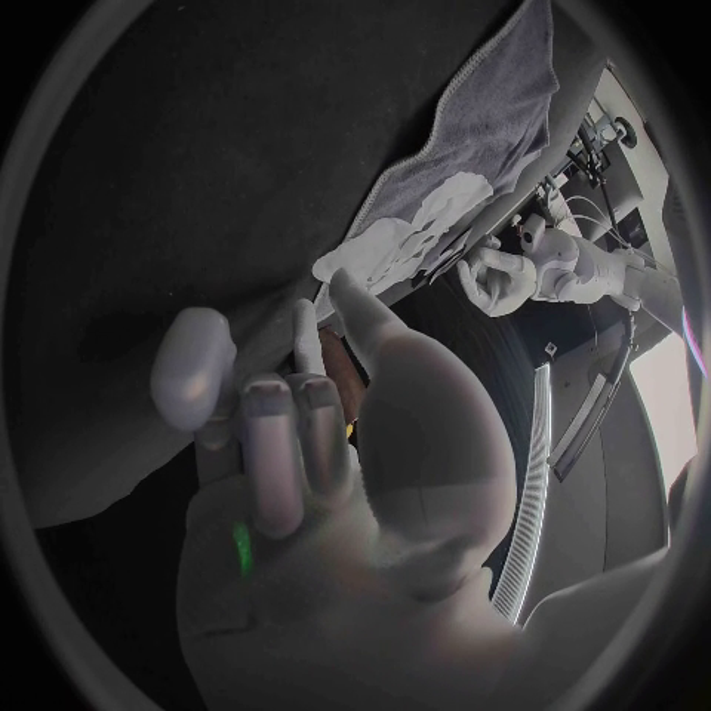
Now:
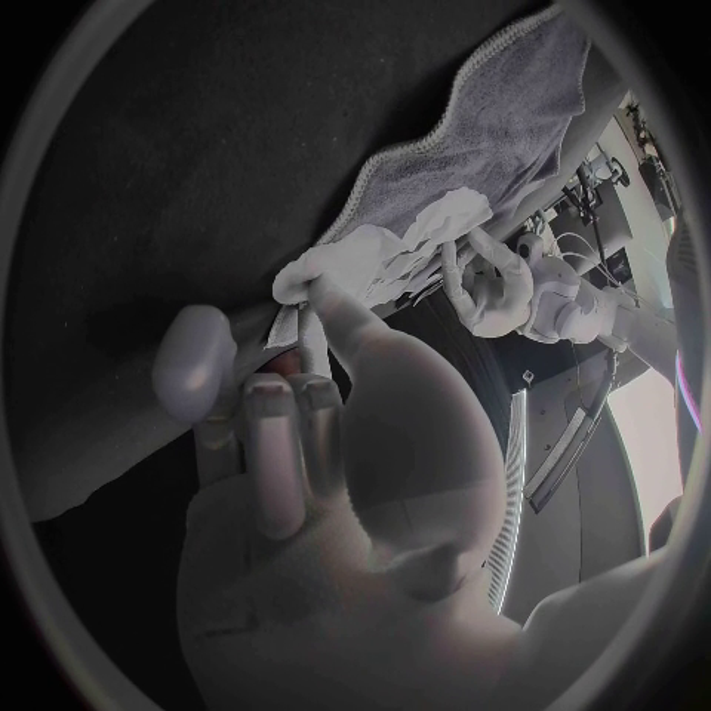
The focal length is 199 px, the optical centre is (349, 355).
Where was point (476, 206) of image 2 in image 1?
[475, 185]
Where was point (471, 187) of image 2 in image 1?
[467, 171]
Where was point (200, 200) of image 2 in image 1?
[279, 212]
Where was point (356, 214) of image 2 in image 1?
[375, 210]
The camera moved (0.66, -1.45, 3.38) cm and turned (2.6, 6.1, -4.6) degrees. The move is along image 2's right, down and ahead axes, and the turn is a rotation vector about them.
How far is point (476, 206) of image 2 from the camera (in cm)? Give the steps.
Match in image 1: (475, 185)
Lens distortion: too large to triangulate
Estimated depth: about 15.0 cm
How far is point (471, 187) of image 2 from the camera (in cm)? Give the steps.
Match in image 1: (467, 171)
Lens distortion: too large to triangulate
Estimated depth: about 11.8 cm
